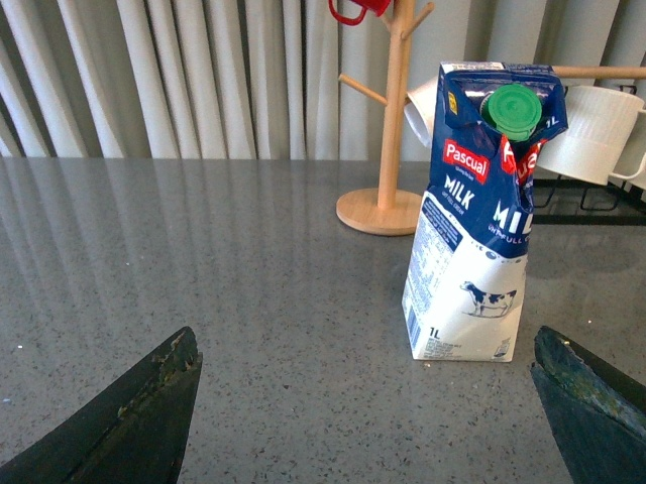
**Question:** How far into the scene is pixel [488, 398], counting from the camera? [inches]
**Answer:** 11 in

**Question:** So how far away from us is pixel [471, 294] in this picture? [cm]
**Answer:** 25 cm

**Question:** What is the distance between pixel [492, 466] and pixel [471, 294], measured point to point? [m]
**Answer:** 0.10 m

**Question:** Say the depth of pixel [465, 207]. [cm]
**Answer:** 25 cm

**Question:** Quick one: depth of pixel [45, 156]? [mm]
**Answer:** 741 mm

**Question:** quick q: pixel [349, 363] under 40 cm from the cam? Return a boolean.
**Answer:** True

